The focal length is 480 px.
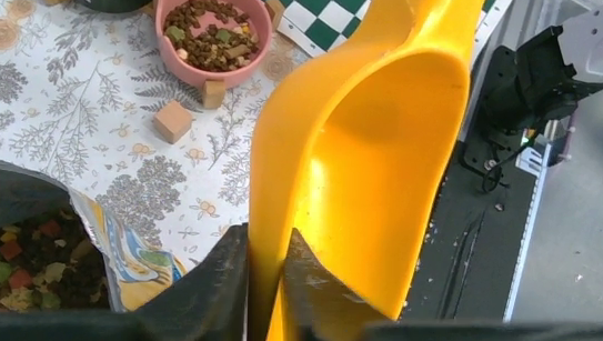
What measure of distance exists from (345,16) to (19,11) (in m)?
0.396

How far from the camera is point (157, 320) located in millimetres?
74

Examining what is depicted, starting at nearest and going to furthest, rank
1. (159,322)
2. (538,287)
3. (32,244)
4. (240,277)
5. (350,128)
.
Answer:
(159,322)
(240,277)
(350,128)
(32,244)
(538,287)

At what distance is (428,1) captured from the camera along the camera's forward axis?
11.4 centimetres

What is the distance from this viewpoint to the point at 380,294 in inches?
6.33

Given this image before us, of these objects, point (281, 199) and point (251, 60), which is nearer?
point (281, 199)

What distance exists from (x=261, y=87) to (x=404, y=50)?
47.4cm

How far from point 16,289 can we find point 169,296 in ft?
1.007

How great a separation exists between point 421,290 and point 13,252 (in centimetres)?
41.4

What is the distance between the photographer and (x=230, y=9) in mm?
563

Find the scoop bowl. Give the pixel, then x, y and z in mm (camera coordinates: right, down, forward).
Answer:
[374, 117], at (23, -17, 153)

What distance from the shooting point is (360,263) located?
0.540ft

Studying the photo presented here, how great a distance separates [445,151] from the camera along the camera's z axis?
0.481 ft

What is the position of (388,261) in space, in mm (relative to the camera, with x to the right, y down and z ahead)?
(28, 30, 161)

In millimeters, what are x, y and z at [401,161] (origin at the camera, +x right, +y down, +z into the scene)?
(32, -3, 156)

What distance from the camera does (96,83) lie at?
0.519m

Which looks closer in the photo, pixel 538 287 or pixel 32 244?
pixel 32 244

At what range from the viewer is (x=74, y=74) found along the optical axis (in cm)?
51.6
